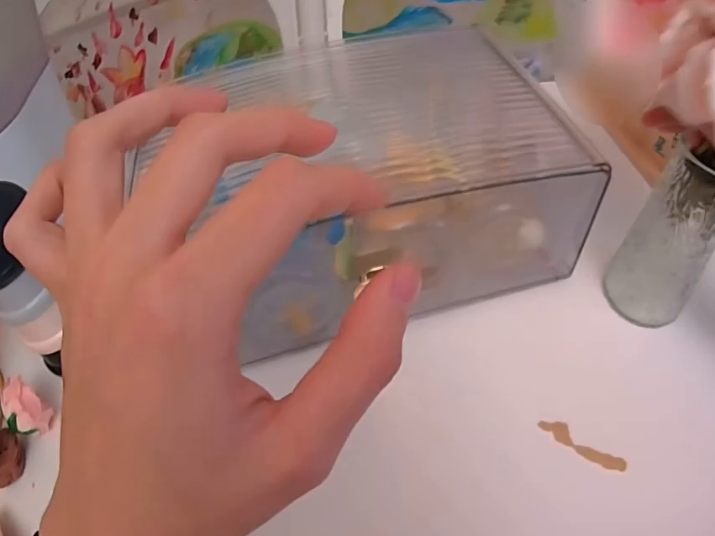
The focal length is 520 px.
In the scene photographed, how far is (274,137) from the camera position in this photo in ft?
0.507

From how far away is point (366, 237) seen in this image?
1.203ft

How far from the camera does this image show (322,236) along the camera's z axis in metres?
0.380

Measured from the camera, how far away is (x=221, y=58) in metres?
0.657

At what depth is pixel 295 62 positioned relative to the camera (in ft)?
2.241

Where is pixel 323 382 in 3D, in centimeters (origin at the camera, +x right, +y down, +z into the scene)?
(-0.9, 3.0, 13.5)

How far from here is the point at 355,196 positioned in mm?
154

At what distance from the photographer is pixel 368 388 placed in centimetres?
13.8

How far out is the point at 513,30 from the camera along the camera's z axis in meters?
0.721

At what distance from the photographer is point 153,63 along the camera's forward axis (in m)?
0.630
